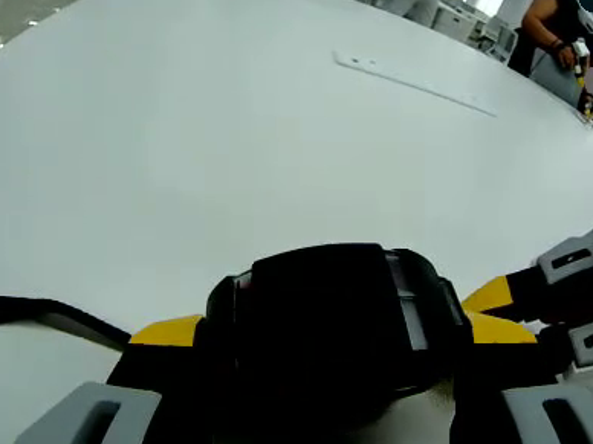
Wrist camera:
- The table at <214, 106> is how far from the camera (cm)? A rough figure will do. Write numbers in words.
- Twenty-six centimetres.
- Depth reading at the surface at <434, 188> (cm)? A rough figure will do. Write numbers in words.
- Twenty-seven centimetres.
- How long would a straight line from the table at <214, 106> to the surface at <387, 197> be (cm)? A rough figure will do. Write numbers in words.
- Seventeen centimetres.
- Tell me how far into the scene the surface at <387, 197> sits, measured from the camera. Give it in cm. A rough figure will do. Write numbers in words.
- Twenty-four centimetres.
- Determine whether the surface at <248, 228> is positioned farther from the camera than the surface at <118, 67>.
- No.
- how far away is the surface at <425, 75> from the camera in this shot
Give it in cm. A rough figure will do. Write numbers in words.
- Forty-nine centimetres.
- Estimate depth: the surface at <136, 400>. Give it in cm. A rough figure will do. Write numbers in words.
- Seven centimetres.
